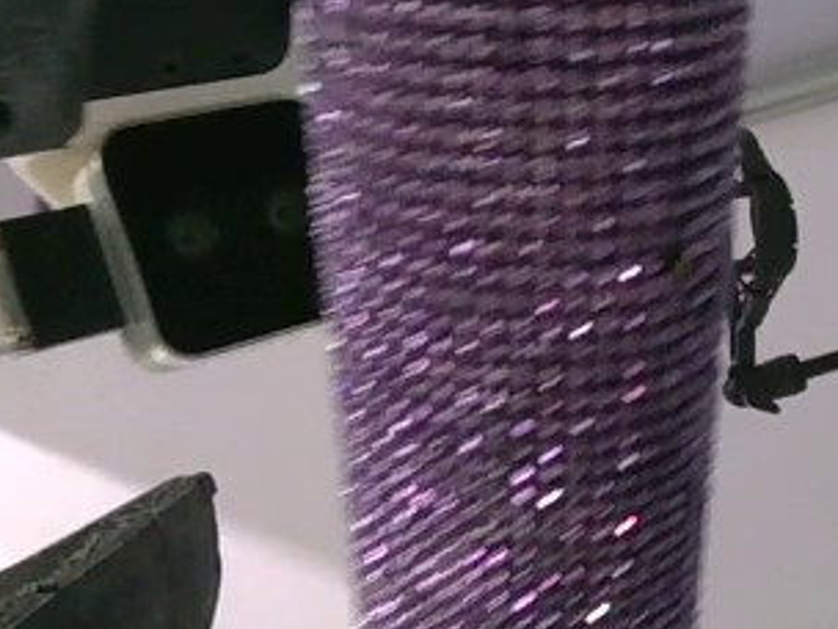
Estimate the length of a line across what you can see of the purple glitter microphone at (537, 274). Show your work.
Actual span ~ 3.6 cm
Opposite edges: (320, 259), (727, 288)
Span in pixels = sqrt((727 - 320)**2 + (288 - 259)**2) = 408 px
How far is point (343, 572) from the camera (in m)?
0.830
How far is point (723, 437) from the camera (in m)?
0.851
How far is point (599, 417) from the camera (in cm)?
10.3
